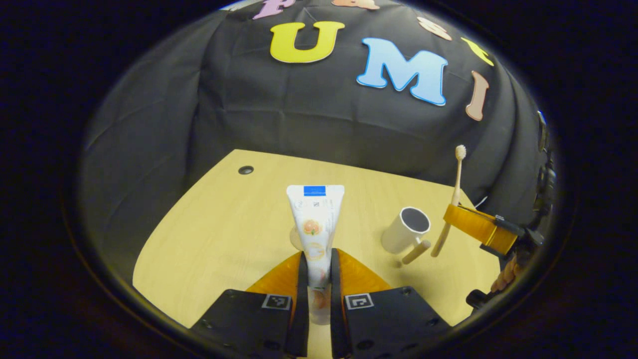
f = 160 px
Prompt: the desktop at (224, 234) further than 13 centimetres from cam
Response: Yes

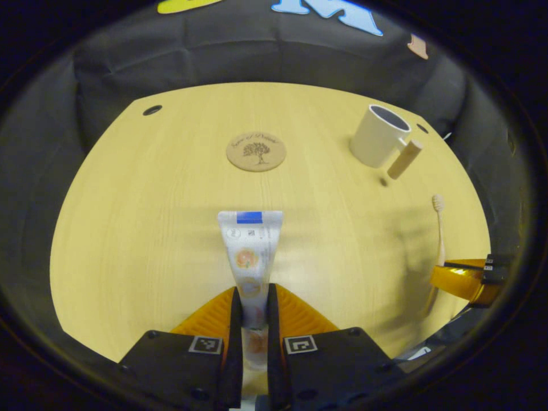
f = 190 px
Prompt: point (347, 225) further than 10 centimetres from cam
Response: Yes

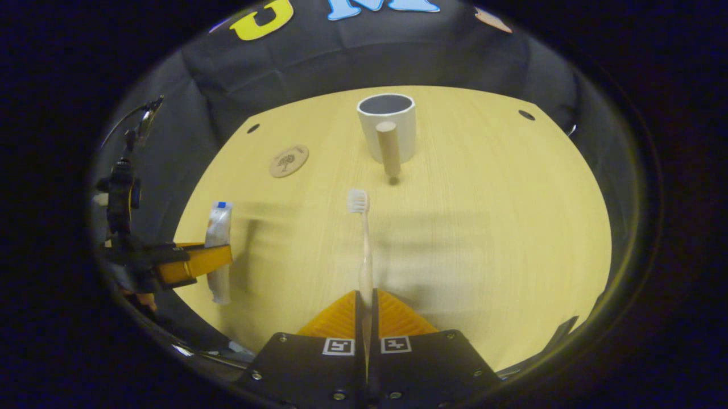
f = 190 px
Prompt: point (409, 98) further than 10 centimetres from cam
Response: Yes

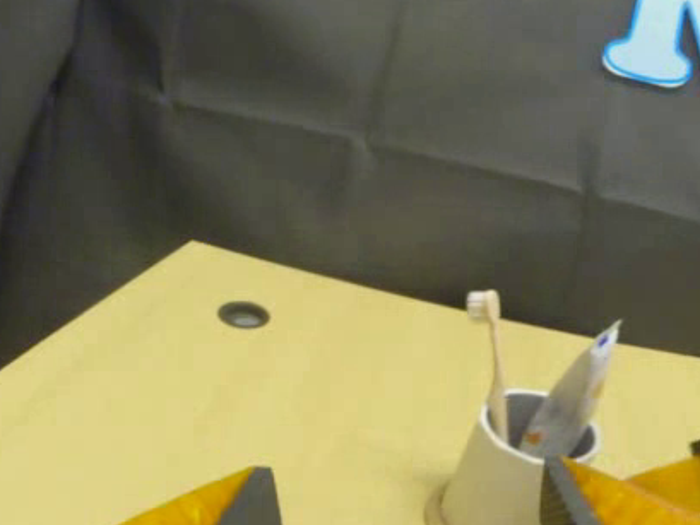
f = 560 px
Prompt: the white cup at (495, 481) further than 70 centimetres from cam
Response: No

